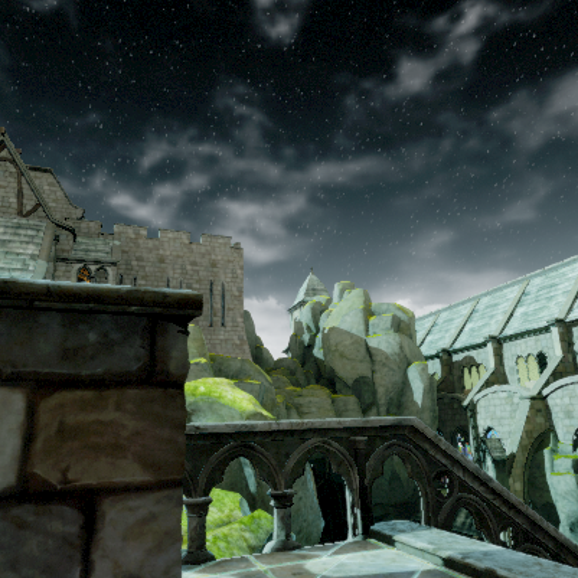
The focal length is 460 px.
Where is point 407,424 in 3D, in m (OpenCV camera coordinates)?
(1.36, 1.58, 5.23)

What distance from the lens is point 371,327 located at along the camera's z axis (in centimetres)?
3793

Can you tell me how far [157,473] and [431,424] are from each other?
35538 mm

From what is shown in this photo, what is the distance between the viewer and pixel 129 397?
145cm

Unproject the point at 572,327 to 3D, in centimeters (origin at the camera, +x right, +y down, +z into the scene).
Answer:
(1932, 274, 3095)

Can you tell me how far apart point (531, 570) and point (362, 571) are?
1273 millimetres

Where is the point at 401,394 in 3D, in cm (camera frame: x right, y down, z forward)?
(870, 824, 3517)

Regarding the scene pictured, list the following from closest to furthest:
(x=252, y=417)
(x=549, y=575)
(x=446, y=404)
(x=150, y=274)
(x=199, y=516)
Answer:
(x=549, y=575) < (x=199, y=516) < (x=252, y=417) < (x=150, y=274) < (x=446, y=404)

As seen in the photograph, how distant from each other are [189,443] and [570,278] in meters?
38.0

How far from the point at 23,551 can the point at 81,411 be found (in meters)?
0.39

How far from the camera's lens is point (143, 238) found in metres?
34.7

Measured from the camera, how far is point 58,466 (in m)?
1.32

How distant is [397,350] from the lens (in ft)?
117

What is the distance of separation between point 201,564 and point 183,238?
109 feet

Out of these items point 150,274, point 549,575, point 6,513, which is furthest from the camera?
point 150,274

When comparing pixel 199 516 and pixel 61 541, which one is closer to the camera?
pixel 61 541

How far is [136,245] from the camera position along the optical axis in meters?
34.4

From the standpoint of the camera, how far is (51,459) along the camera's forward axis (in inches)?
52.2

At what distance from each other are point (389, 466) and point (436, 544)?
103 ft

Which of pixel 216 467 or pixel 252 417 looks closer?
pixel 216 467

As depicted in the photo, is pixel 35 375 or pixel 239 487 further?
pixel 239 487

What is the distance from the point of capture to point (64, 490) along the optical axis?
1.32 meters

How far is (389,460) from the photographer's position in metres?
33.1
